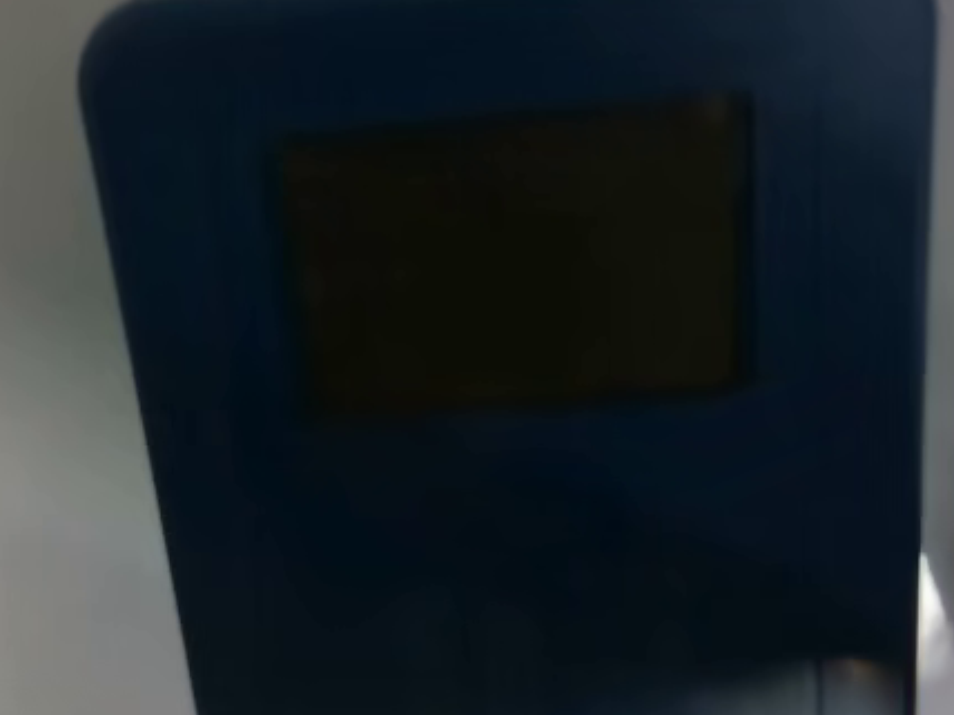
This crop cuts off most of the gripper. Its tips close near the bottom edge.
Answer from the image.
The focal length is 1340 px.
Estimate the sideways and vertical offset of the eraser from the gripper's line of sight. (Unit: centimetres)
Answer: 0.2 centimetres to the right and 3.2 centimetres up.
Tell me how far into the scene the eraser sits, measured from the camera. (Unit: centimetres)
Answer: 9.5 centimetres.
